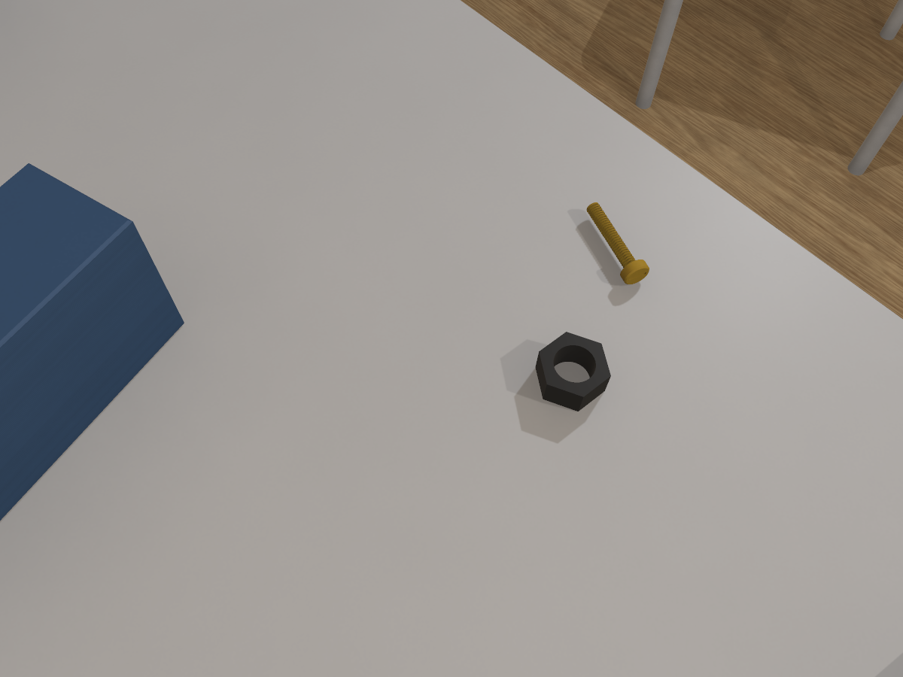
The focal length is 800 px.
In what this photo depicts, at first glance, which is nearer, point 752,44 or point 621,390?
point 621,390

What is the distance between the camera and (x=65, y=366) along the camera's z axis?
0.18 metres

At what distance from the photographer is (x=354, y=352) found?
8.16 inches

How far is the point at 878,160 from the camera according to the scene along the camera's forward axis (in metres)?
1.39

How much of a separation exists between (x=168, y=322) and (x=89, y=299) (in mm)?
31

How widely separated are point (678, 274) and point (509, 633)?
0.11m

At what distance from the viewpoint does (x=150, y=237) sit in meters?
0.23

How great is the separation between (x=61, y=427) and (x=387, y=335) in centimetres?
8.0

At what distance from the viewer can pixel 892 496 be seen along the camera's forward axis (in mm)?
190

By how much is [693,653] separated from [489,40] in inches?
7.79

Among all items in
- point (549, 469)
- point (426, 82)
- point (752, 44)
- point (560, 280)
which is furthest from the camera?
point (752, 44)

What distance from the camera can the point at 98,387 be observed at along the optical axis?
19.1 cm

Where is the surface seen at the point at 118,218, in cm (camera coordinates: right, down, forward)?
(-7.2, -2.6, 17.3)

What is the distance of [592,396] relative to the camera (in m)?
0.20

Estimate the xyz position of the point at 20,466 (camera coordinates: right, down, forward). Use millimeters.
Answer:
(-96, 29, 179)

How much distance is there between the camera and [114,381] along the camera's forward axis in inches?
7.68

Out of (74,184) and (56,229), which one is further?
(74,184)
